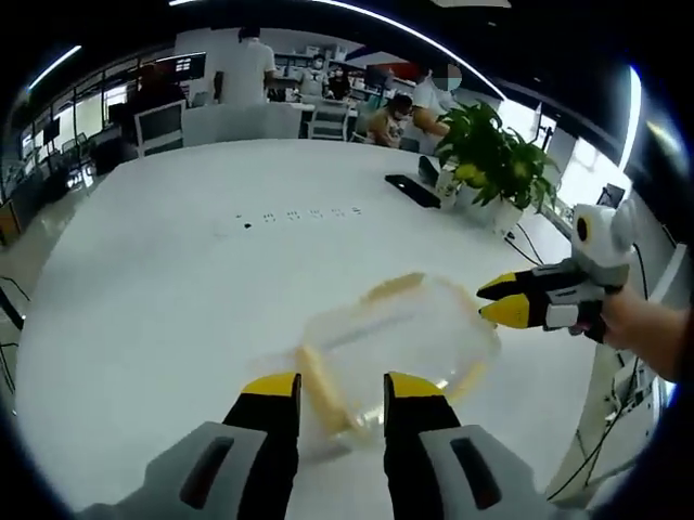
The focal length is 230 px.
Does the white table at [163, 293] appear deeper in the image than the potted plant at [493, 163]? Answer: no
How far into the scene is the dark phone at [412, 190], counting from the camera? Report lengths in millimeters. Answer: about 579 mm
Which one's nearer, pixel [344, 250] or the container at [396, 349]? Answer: the container at [396, 349]
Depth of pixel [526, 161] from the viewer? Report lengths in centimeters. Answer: about 36.5 cm
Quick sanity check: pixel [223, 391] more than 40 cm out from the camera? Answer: no
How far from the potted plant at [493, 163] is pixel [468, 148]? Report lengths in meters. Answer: about 0.071 m
